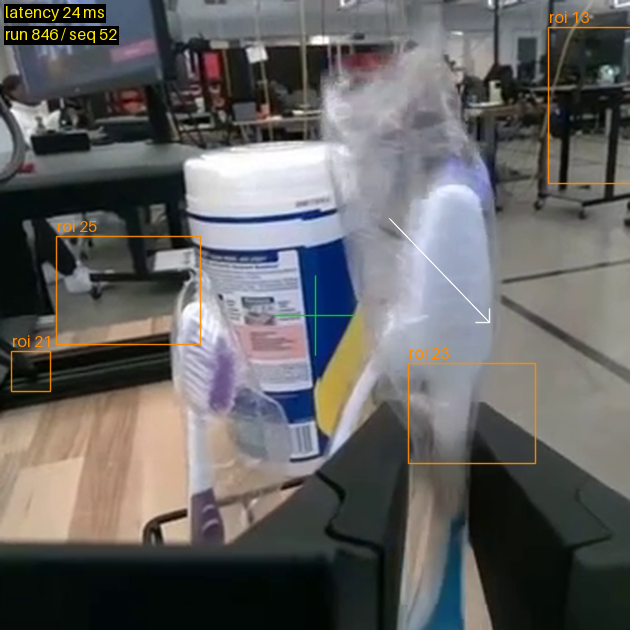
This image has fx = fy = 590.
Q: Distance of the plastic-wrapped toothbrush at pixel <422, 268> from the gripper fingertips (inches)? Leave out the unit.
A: 1.3
